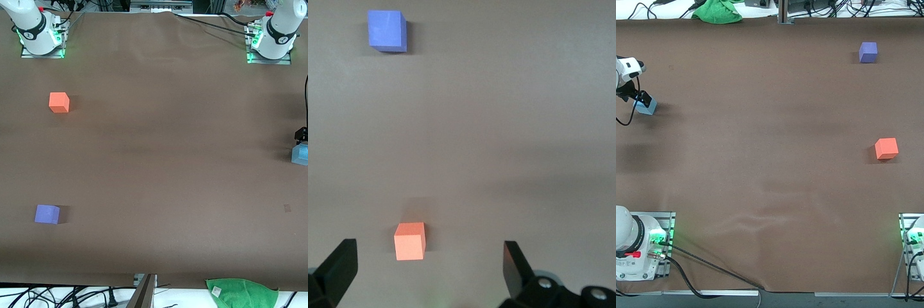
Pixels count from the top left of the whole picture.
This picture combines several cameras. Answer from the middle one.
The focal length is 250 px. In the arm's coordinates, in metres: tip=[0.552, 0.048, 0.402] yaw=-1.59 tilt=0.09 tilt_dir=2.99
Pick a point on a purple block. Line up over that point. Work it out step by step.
Purple block: at (387, 30)
Going straight down, the gripper lands at: (444, 144)
Error right in the image ≈ -0.100 m
Error up in the image ≈ 0.224 m
Image right, in the arm's axes = (cos(yaw), sin(yaw)) = (cos(-1.59), sin(-1.59)) = (-0.019, -1.000)
Image up, in the arm's axes = (-sin(yaw), cos(yaw)) = (1.000, -0.019)
Move = error right · image right + error up · image up = -0.100 · (-0.019, -1.000) + 0.224 · (1.000, -0.019) = (0.226, 0.096) m
Target = tip + move = (0.552, 0.048) + (0.226, 0.096) = (0.778, 0.144) m
Length of the move = √(0.226² + 0.096²) = 0.246 m
Lined up already (within 0.02 m)? 0.246 ≥ 0.02, so no
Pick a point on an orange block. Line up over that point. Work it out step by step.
Orange block: at (410, 240)
Going straight down, the gripper lands at: (444, 144)
Error right in the image ≈ -0.077 m
Error up in the image ≈ -0.209 m
Image right, in the arm's axes = (cos(yaw), sin(yaw)) = (cos(-1.59), sin(-1.59)) = (-0.019, -1.000)
Image up, in the arm's axes = (-sin(yaw), cos(yaw)) = (1.000, -0.019)
Move = error right · image right + error up · image up = -0.077 · (-0.019, -1.000) + (-0.209) · (1.000, -0.019) = (-0.208, 0.081) m
Target = tip + move = (0.552, 0.048) + (-0.208, 0.081) = (0.344, 0.129) m
Length of the move = √((-0.208)² + 0.081²) = 0.223 m
Lined up already (within 0.02 m)? 0.223 ≥ 0.02, so no
